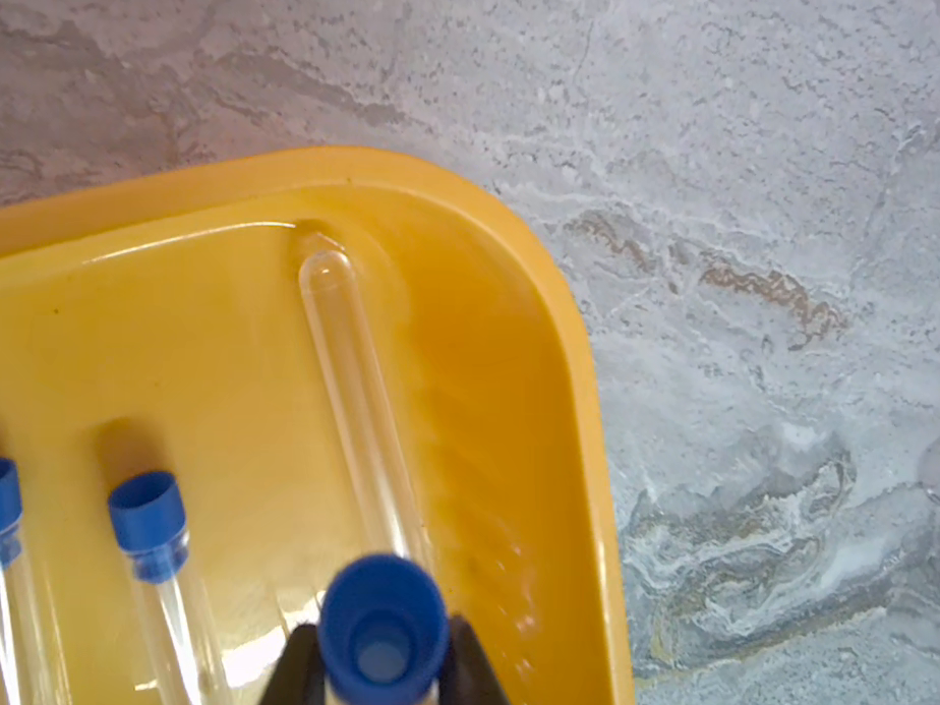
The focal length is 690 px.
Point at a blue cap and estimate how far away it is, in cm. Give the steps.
Position in the image: (380, 633)
Opposite edges: (318, 626), (445, 645)
Apparent span = √((445 - 318)² + (645 - 626)²) = 128 px
True span ≈ 1.6 cm
Distance = focal length × true span / apparent span = 690 × 1.6 / 128 = 8.6 cm
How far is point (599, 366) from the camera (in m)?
0.208
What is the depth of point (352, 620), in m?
0.087
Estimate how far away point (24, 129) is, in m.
0.144
